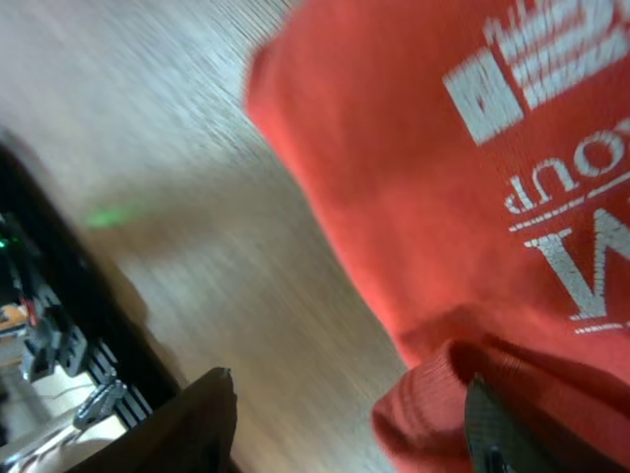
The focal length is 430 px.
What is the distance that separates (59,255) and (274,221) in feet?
0.732

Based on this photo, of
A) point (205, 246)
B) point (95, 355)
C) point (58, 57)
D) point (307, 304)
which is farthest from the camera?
point (95, 355)

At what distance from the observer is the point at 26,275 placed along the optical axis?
0.327m

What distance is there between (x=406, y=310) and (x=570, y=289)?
0.045 metres

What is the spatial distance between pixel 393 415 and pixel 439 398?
1.8cm

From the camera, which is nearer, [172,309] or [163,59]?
[163,59]

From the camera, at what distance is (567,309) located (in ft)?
0.297

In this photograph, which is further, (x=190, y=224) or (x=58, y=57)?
(x=58, y=57)

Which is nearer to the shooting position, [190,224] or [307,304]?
[307,304]

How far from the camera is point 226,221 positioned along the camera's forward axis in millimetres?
230

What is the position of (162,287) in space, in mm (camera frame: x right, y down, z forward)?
(-99, 33, 287)

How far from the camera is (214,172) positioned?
22.5 cm

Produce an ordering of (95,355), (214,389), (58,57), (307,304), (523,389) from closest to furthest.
(214,389), (523,389), (307,304), (58,57), (95,355)

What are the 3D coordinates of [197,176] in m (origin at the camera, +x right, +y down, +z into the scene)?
(-0.062, -0.032, 0.234)

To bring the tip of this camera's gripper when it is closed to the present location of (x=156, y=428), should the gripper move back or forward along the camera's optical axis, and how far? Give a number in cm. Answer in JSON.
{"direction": "back", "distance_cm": 2.8}

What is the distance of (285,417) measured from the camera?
246 mm

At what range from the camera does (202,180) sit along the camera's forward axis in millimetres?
233

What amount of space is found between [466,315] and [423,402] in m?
0.025

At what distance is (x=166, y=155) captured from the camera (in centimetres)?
24.5

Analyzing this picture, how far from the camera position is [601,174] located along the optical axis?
0.076m

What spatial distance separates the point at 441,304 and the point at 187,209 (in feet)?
0.570

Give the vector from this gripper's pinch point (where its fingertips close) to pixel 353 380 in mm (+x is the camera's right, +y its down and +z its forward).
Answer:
(11, 35, 111)

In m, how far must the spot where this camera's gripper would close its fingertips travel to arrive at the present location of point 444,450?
0.034

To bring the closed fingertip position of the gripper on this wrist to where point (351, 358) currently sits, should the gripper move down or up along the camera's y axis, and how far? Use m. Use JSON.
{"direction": "down", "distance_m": 0.023}

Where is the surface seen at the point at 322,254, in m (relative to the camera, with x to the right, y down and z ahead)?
(0.004, 0.008, 0.195)

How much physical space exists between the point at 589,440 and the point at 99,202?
0.308m

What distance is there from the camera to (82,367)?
1.097 ft
